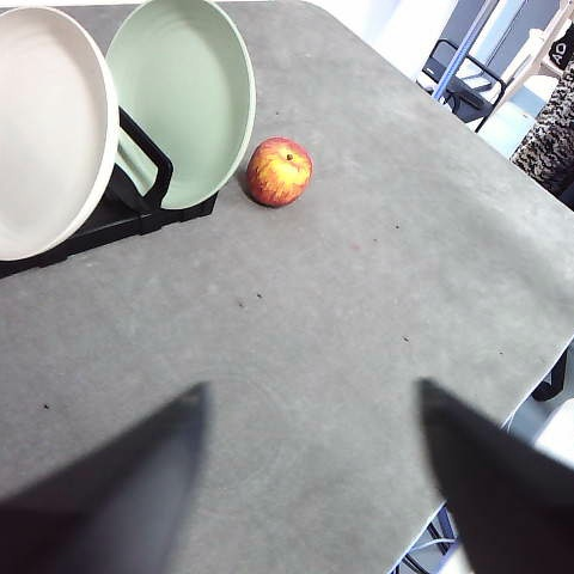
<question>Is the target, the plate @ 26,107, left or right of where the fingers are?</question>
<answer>Looks like left.</answer>
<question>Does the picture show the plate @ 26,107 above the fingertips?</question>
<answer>Yes.</answer>
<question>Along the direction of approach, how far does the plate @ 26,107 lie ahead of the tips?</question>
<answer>362 millimetres ahead.</answer>
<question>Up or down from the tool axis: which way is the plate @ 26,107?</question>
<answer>It's up.</answer>
